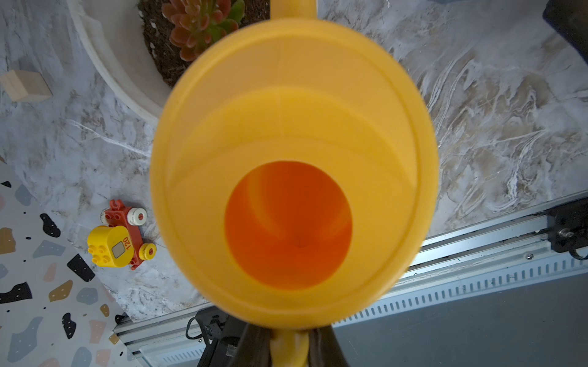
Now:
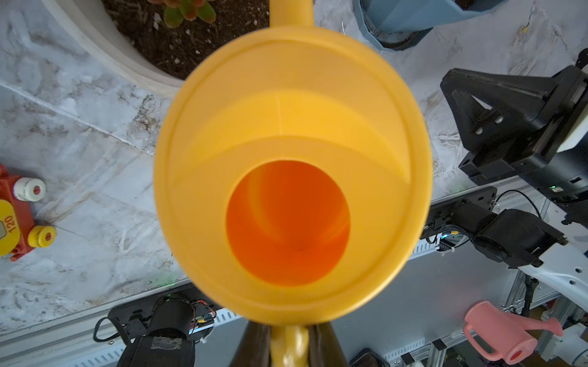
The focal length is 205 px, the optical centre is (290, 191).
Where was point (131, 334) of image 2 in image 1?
[212, 336]
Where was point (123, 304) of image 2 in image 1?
[205, 308]
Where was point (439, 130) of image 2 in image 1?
[576, 84]
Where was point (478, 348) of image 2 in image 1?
out of view
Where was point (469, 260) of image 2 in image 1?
out of view
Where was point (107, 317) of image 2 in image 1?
[195, 318]
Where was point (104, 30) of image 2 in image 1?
[144, 86]
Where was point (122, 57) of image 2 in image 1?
[157, 104]
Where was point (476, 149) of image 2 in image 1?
out of view
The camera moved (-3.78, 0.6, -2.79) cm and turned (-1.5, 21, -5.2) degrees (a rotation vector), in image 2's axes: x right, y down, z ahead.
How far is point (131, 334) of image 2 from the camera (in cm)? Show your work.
Match in image 1: (212, 336)
Lens distortion: small, but non-square pixels can throw off triangulation
Depth by eye ≈ 35.2 cm
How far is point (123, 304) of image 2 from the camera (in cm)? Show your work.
Match in image 1: (205, 308)
Lens distortion: small, but non-square pixels can throw off triangulation
Depth by eye ≈ 35.7 cm
